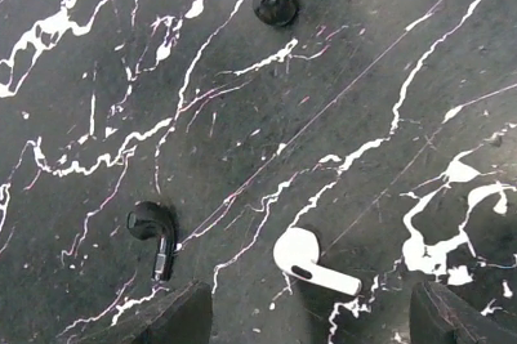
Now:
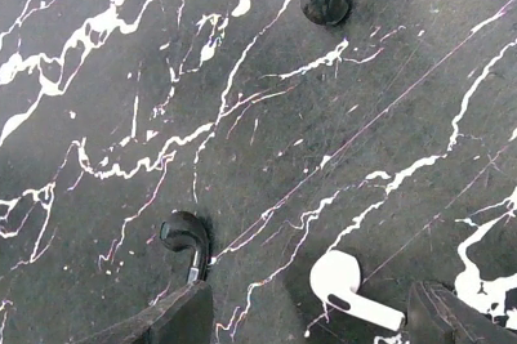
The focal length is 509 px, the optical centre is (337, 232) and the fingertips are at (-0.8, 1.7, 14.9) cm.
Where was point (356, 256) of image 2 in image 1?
[314, 231]
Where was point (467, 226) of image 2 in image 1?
[410, 198]
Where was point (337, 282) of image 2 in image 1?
[298, 256]
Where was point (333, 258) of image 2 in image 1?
[293, 235]
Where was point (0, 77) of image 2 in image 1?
out of view
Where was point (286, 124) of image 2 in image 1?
[243, 116]
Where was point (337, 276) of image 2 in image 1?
[298, 251]
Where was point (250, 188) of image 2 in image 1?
[212, 177]
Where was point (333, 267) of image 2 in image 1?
[293, 243]
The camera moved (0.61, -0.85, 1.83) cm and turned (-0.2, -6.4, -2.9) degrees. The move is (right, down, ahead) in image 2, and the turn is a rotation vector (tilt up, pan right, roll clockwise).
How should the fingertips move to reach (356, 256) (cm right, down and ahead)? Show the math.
Match in image 1: (314, 231)
Lens distortion: small
Corrected for the turn = (314, 231) rotated by (0.2, 6.4, 2.9) degrees = (371, 229)
Disparity in y = 229 - 256 = -27 px
Pixels from centre = 229 - 232 = -3 px
Depth = (focal length * move down - pixels from centre * move ahead) / disparity = (509 * (-0.85) - (-3) * 1.83) / (-27) = (-432.65 - (-5.49)) / (-27) = -427.16 / (-27) = 15.8 cm
Right of the camera = (x - centre x) * depth / focal length = (356 - 337) * 15.8 / 509 = 0.6 cm
Down from the camera = (y - centre y) * depth / focal length = (256 - 232) * 15.8 / 509 = 0.7 cm
From the fingertips = (right, down, depth) - fingertips = (0.6, 0.7, 15.8) - (-0.8, 1.7, 14.9) = (1.4, -1.0, 0.9) cm
Between the fingers? maybe
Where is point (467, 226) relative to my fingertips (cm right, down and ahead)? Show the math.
Match in image 1: (410, 198)
Lens distortion: small
Corrected for the turn = (410, 198) rotated by (0.2, 6.4, 2.9) degrees = (471, 201)
Disparity in y = 201 - 226 = -25 px
Pixels from centre = 201 - 232 = -31 px
Depth = (focal length * move down - pixels from centre * move ahead) / disparity = (509 * (-0.85) - (-31) * 1.83) / (-25) = (-432.65 - (-56.73)) / (-25) = -375.92 / (-25) = 15.0 cm
Right of the camera = (x - centre x) * depth / focal length = (467 - 337) * 15.0 / 509 = 3.8 cm
Down from the camera = (y - centre y) * depth / focal length = (226 - 232) * 15.0 / 509 = -0.2 cm
From the fingertips = (right, down, depth) - fingertips = (3.8, -0.2, 15.0) - (-0.8, 1.7, 14.9) = (4.6, -1.9, 0.1) cm
Between the fingers? maybe
